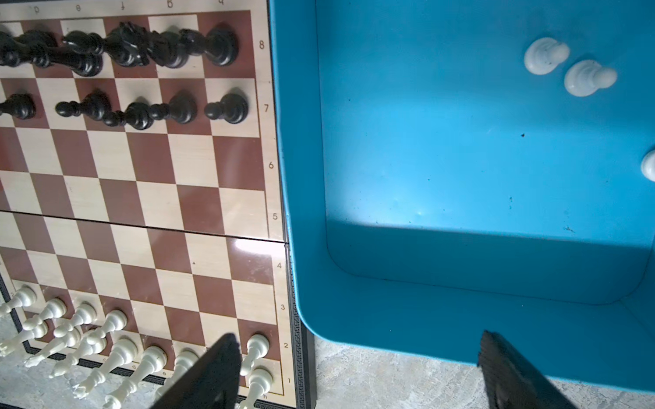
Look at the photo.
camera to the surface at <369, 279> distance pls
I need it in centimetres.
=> 20.0 centimetres
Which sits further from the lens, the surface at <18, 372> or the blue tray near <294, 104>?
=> The surface at <18, 372>
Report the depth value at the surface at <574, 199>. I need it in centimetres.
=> 14.8 centimetres
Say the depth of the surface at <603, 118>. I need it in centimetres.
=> 13.1 centimetres
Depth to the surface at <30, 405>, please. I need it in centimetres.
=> 38.9 centimetres
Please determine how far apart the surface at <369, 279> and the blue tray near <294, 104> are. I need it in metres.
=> 0.120 metres
